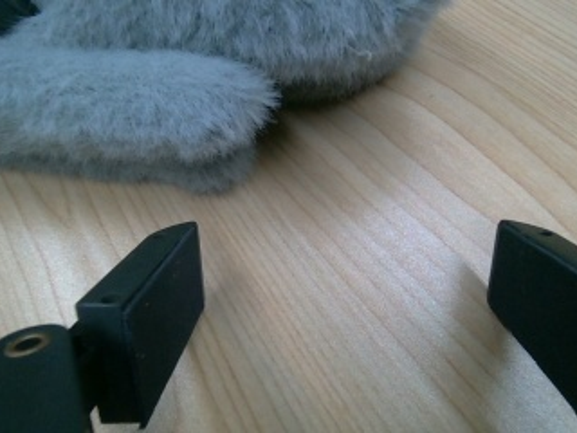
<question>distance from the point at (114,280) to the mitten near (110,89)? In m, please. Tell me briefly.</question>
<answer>Close to 0.060 m.</answer>
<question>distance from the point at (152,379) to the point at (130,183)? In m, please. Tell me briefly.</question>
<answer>Close to 0.071 m.</answer>
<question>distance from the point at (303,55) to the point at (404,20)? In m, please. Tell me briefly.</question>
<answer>Close to 0.030 m.</answer>
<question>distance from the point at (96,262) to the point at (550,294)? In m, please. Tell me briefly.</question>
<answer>Close to 0.110 m.</answer>
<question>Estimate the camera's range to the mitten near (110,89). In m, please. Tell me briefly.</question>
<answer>0.106 m, roughly.</answer>
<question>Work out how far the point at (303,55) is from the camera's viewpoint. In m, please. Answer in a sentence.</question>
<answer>It's about 0.112 m away.</answer>
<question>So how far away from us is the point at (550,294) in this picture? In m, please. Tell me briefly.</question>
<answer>0.070 m from the camera.</answer>
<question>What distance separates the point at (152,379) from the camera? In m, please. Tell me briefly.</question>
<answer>About 0.068 m from the camera.</answer>
